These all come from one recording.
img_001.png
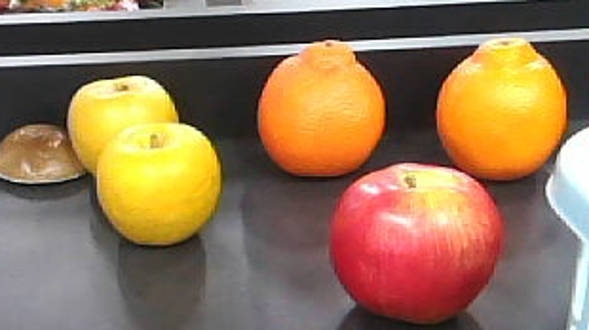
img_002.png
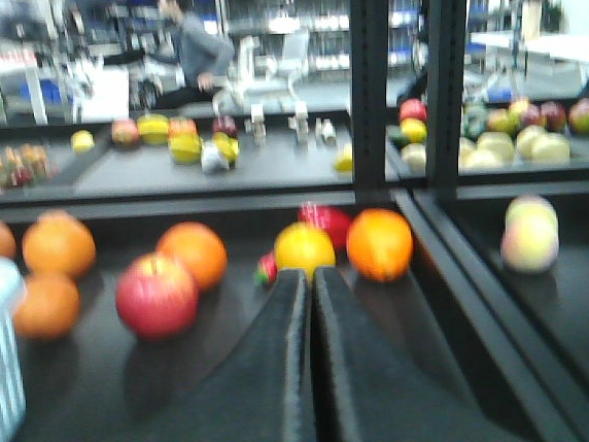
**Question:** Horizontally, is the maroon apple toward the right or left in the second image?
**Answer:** left

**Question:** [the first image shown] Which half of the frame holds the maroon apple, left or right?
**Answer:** right

